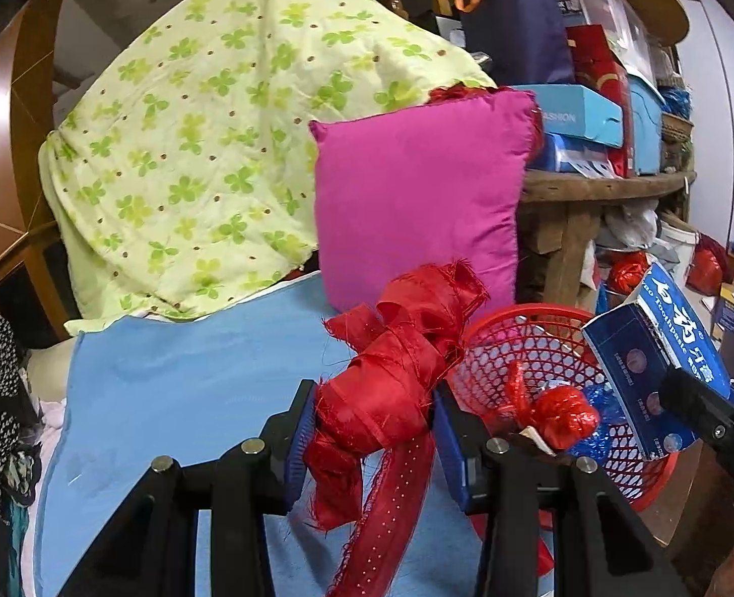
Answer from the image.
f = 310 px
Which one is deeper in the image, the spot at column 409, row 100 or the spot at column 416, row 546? spot at column 409, row 100
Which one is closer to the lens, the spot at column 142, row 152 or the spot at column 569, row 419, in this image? spot at column 569, row 419
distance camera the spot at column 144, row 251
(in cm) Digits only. 76.0
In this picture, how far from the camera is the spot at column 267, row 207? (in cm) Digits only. 92.7
